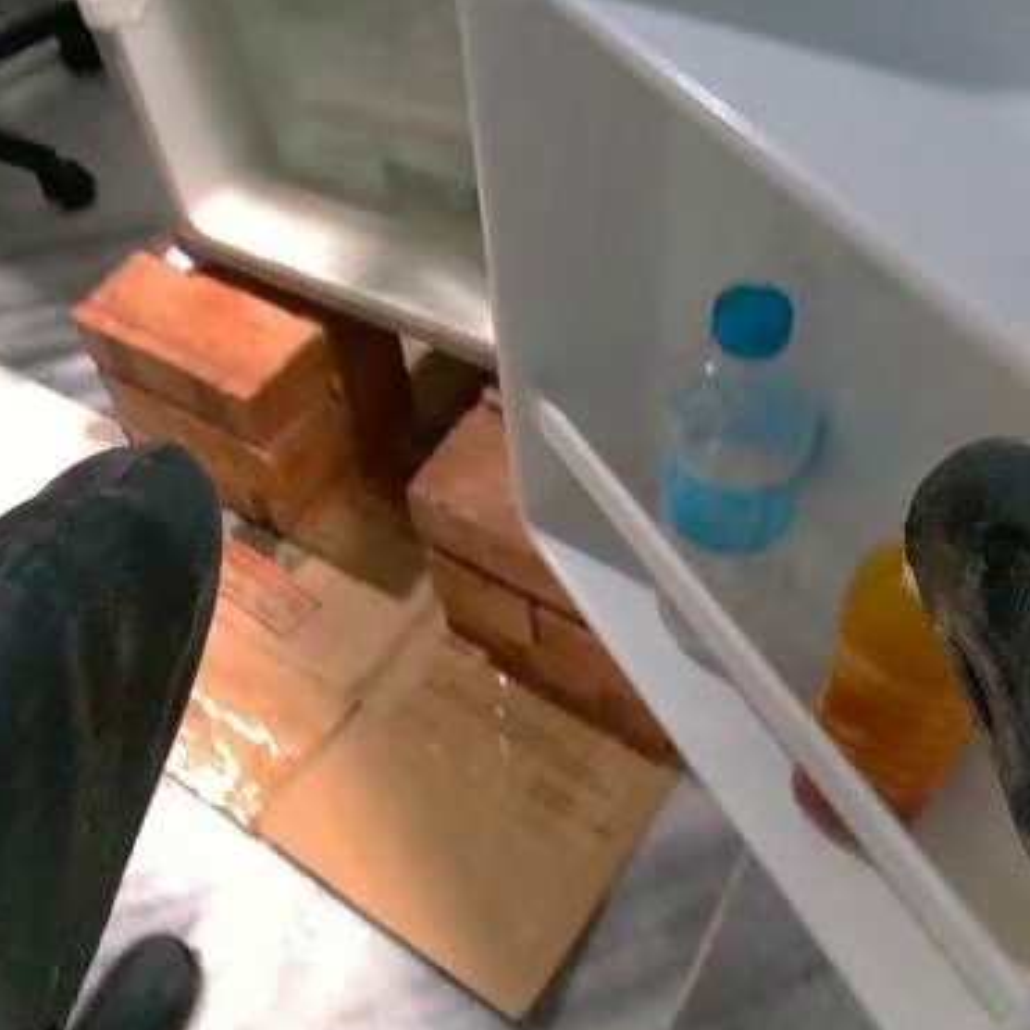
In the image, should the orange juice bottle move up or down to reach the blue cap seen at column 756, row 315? up
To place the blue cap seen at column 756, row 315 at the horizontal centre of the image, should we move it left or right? left
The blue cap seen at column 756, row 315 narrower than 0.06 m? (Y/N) Y
